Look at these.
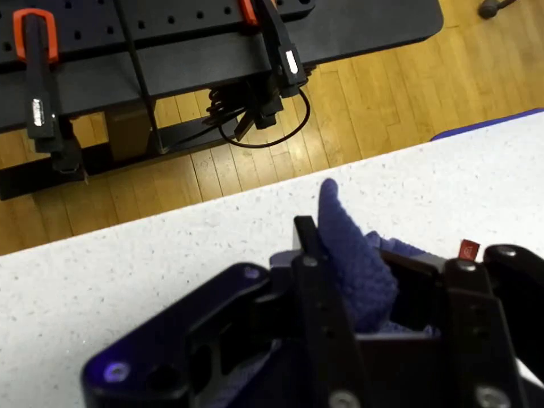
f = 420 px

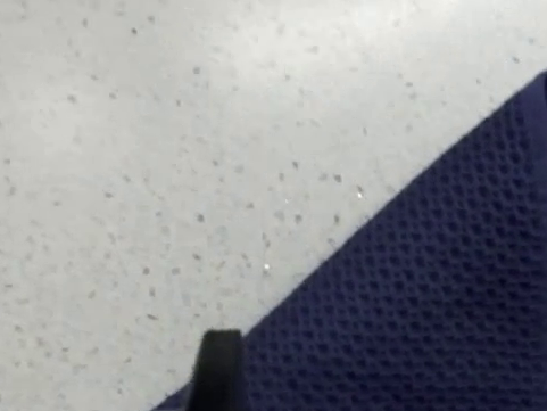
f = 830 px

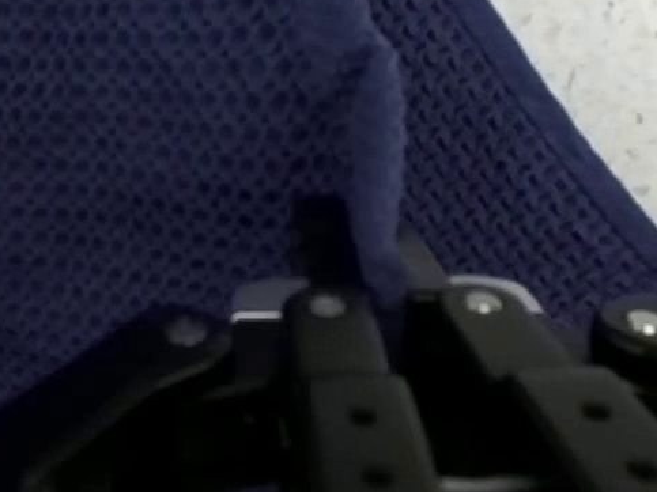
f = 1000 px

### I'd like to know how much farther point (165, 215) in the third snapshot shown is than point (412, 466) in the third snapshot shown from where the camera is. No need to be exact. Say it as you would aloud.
Four inches

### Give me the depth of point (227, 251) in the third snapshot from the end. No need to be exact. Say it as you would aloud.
Eleven inches

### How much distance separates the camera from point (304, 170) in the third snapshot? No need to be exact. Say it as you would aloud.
Seven inches

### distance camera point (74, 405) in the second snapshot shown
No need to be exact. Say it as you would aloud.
Eleven inches

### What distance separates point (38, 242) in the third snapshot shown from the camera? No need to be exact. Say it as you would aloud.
Eight inches

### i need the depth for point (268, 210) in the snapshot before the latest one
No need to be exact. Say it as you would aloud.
Twelve inches

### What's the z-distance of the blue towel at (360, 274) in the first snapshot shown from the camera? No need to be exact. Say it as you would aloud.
Five inches

